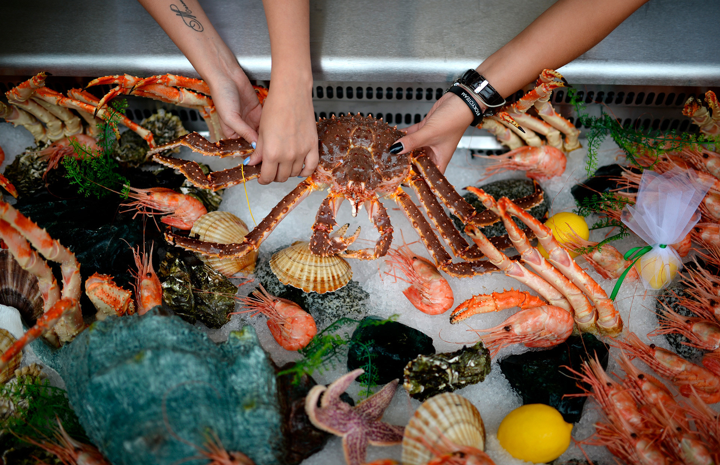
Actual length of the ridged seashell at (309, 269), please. 103 mm
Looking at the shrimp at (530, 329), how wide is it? 43 mm
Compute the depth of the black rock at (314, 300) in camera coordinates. 636 mm
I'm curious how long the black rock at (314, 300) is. 148 mm
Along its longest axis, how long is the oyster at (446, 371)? 97 mm
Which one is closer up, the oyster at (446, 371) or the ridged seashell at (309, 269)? The oyster
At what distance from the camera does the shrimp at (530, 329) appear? 579 mm
